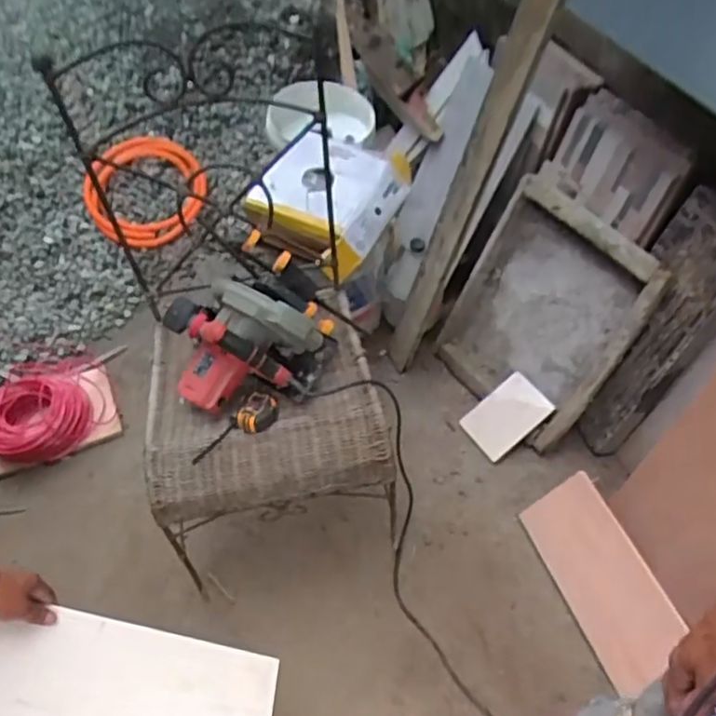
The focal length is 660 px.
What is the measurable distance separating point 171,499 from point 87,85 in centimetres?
187.4

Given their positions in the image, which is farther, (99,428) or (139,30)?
(139,30)

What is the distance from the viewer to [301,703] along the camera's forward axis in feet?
4.151

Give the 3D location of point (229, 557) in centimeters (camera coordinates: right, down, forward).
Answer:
(-28.6, 44.3, 146.5)

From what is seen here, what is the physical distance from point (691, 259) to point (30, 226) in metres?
1.996

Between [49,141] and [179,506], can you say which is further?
[49,141]

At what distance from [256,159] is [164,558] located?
1.591 meters

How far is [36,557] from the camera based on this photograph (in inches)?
57.60

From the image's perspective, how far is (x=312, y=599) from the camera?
59.47 inches

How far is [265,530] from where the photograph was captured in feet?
4.905

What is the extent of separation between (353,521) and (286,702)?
0.422 m

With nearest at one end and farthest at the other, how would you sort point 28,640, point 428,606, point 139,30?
point 28,640, point 428,606, point 139,30

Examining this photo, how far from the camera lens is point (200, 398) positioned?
3.832 feet

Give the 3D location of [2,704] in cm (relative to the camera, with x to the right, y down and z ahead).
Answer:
(-44.4, 43.2, 82.2)

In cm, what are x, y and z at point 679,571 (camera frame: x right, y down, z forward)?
(59.3, 39.4, 121.6)

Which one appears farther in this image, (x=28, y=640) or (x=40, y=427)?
(x=40, y=427)

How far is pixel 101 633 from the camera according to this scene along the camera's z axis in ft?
3.029

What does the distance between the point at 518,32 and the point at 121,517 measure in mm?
1364

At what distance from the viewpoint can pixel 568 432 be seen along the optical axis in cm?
160.1

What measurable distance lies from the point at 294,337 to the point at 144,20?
1958mm

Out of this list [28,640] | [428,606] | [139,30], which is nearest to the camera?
[28,640]

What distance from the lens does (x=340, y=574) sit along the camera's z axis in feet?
5.059

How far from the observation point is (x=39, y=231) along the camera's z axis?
2.219 meters
